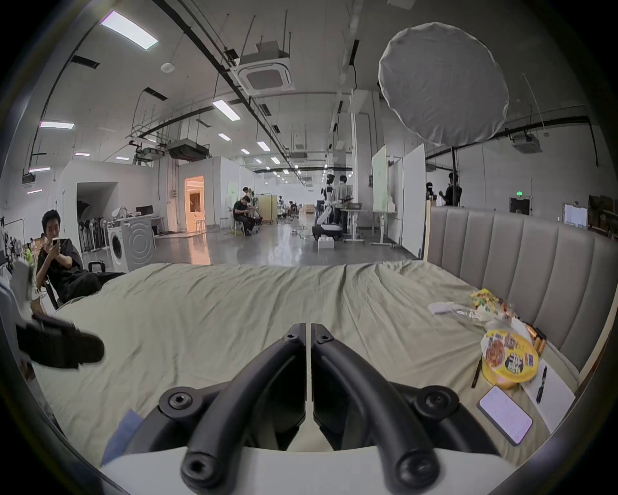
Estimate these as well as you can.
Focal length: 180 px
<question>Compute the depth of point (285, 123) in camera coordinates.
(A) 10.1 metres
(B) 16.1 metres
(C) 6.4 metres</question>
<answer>(C)</answer>
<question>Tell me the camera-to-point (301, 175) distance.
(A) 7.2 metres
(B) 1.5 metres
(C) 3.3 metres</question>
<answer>(A)</answer>
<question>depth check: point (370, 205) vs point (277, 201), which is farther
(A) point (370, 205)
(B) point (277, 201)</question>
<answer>(B)</answer>
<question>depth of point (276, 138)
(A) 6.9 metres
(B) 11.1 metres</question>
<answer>(A)</answer>
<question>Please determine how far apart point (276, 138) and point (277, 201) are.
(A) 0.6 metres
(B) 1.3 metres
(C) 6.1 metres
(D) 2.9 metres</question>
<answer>(D)</answer>
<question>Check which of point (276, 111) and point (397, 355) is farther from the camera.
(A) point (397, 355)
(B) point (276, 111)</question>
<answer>(B)</answer>
